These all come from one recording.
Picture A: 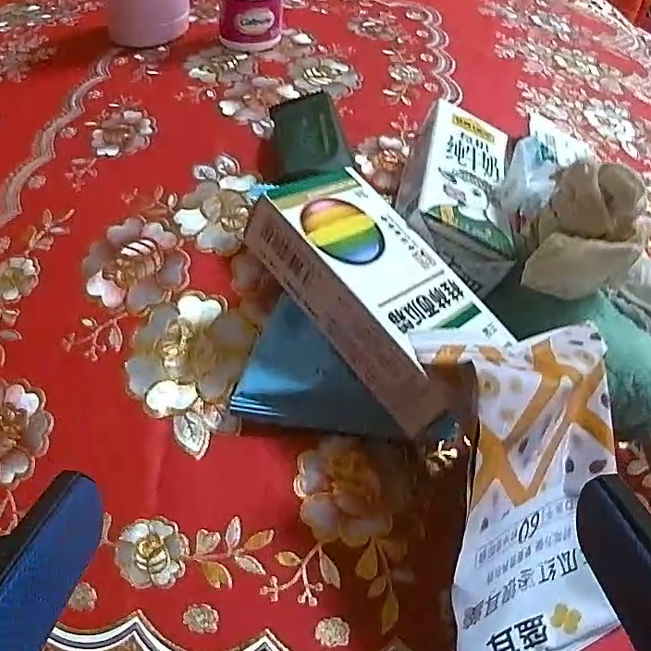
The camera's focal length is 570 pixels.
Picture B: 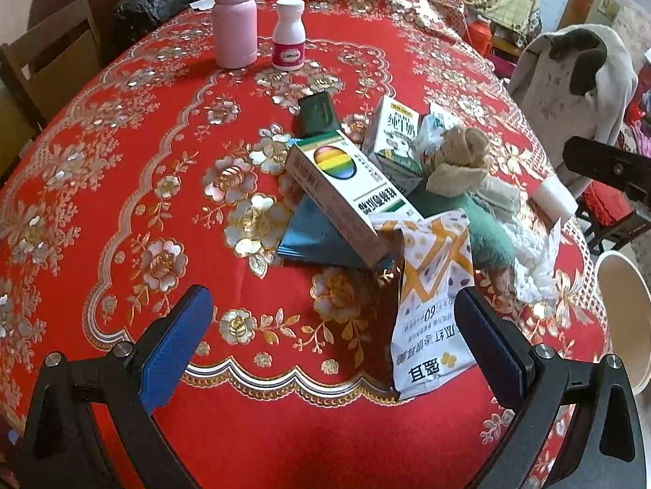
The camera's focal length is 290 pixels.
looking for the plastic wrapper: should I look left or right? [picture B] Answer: right
